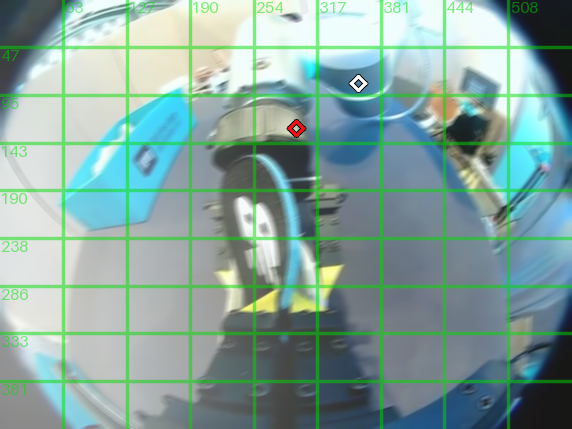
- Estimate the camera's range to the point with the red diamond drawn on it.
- approximately 10.8 cm
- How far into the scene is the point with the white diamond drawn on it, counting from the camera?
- approximately 18.0 cm
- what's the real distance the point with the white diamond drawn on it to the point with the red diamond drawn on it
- approximately 15.9 cm
